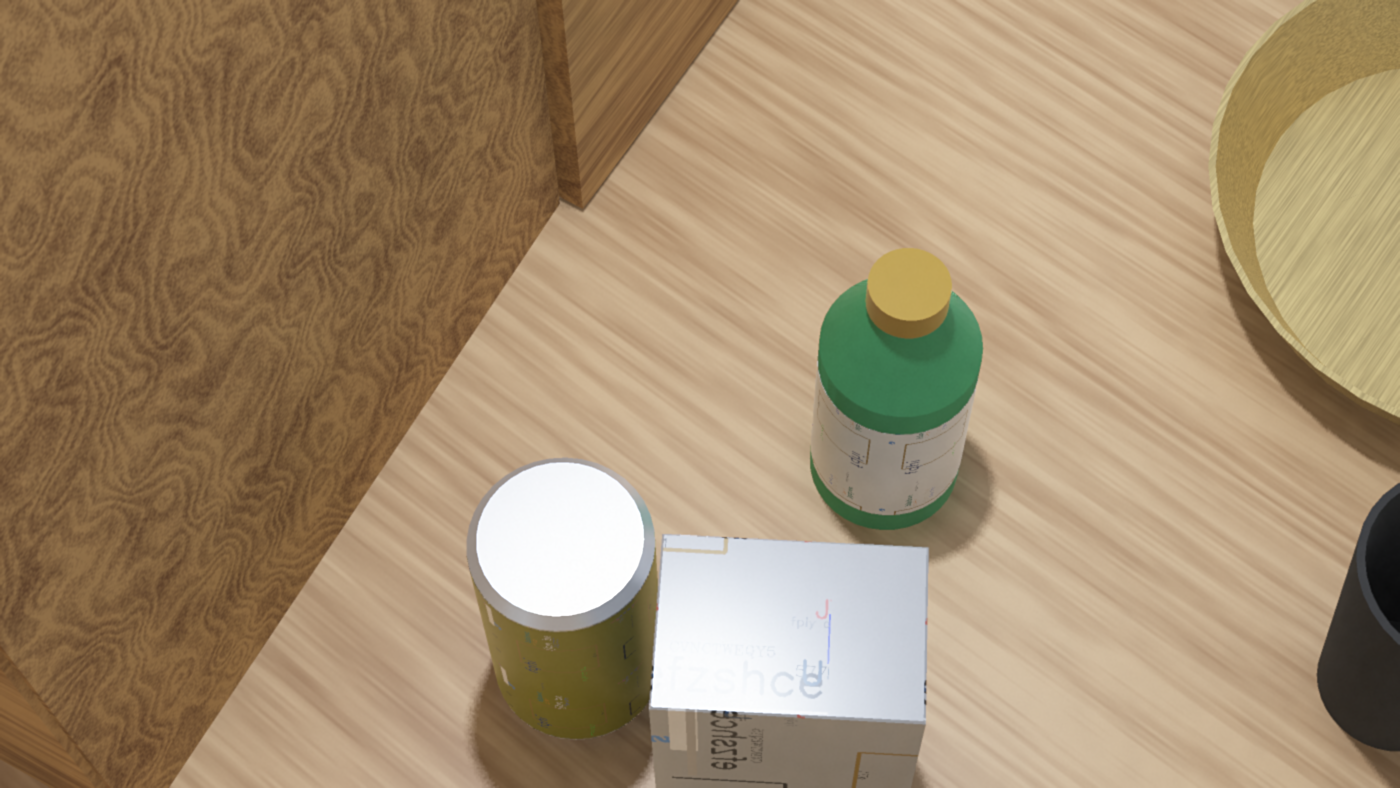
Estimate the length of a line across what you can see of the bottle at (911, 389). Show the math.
Real size ≈ 5.9 cm
Edges: (816, 380), (974, 396)
Size in pixels = √((974 − 816)² + (396 − 380)²) = 159 px
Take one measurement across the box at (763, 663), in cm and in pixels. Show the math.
Real size ≈ 8.7 cm
Edges: (653, 660), (926, 668)
Size in pixels = √((926 − 653)² + (668 − 660)²) = 273 px
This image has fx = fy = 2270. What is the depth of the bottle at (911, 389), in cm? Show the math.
Distance from the camera = focal length × real size ÷ size in pixels = 2270 × 5.9 ÷ 159 = 84.2 cm
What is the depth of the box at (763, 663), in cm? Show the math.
Distance from the camera = focal length × real size ÷ size in pixels = 2270 × 8.7 ÷ 273 = 72.3 cm
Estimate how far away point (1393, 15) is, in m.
1.01
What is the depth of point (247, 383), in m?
0.78
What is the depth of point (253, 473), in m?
0.82
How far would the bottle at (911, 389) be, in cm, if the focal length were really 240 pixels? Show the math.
Distance from the camera = focal length × real size ÷ size in pixels = 240 × 5.9 ÷ 159 = 8.9 cm
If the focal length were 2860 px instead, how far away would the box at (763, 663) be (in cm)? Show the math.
Distance from the camera = focal length × real size ÷ size in pixels = 2860 × 8.7 ÷ 273 = 91.1 cm
